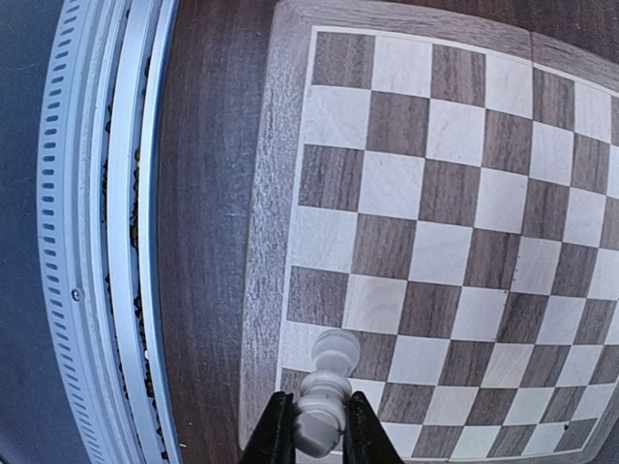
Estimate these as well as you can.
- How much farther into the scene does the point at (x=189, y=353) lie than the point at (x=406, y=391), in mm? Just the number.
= 42
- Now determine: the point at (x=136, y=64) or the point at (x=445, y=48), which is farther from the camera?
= point at (x=136, y=64)
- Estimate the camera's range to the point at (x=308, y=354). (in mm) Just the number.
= 171
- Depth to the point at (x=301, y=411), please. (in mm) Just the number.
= 78
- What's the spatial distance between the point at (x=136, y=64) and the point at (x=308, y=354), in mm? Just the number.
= 219
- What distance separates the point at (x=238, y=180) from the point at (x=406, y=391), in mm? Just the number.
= 157
